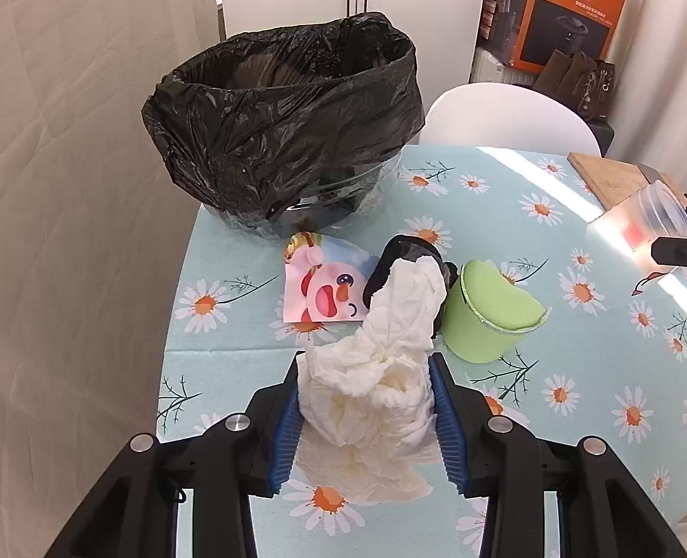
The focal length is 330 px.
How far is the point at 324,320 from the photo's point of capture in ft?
0.915

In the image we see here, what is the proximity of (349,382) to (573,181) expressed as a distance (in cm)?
53.1

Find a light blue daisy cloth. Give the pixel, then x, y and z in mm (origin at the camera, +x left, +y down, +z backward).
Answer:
(555, 413), at (-185, 119, -230)

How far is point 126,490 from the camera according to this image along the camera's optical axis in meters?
0.053

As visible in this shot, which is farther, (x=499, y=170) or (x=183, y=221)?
(x=183, y=221)

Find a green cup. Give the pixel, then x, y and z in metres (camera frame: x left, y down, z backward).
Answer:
(486, 313), at (-0.093, 0.023, -0.201)

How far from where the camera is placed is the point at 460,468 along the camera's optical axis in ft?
0.220

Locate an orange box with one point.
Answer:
(561,16)

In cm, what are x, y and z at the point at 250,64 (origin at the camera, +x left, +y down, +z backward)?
(12.0, -26.4, -33.6)

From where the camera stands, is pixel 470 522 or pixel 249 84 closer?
pixel 470 522

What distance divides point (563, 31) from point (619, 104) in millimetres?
342

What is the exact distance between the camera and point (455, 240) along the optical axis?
34.8 cm

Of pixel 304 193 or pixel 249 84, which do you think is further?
pixel 249 84

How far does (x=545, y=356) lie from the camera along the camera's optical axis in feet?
0.862

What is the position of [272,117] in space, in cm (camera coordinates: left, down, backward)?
(4.9, -10.8, -19.9)

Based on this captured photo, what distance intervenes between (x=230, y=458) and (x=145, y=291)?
2.027ft

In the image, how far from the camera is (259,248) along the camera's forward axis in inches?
13.58

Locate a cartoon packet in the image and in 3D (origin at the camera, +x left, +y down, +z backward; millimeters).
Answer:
[322,287], at (18, 7, -279)

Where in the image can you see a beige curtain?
(46,198)

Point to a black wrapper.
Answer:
[405,257]

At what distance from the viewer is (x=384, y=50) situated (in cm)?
29.2

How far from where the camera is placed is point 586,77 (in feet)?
2.252

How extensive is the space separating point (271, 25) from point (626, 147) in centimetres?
139.0
